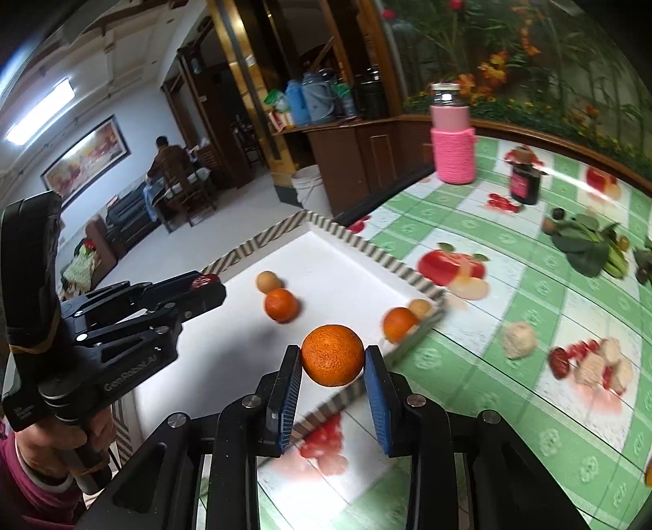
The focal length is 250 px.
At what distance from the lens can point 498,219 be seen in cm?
29.2

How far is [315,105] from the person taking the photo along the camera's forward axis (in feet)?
3.971

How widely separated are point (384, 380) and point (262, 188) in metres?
3.281

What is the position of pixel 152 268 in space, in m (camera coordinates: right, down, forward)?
(-2.003, -0.248, 2.351)

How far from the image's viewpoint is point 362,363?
114mm

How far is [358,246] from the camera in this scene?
0.270m

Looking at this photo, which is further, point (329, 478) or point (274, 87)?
point (274, 87)

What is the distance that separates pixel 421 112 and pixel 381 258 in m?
1.278

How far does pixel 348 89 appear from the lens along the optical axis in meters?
1.163

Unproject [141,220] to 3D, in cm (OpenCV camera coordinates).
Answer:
(-310.7, -116.2, 321.5)

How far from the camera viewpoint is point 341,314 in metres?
0.244

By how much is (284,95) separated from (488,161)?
5.338 ft

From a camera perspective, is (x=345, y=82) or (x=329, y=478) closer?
(x=329, y=478)

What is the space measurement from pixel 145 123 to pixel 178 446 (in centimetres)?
538.8

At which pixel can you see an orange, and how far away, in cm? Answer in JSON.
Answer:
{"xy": [332, 355], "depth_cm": 10.8}

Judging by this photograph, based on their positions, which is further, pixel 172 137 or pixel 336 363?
pixel 172 137

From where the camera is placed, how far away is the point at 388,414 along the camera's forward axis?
73 millimetres

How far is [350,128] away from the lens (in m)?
1.184
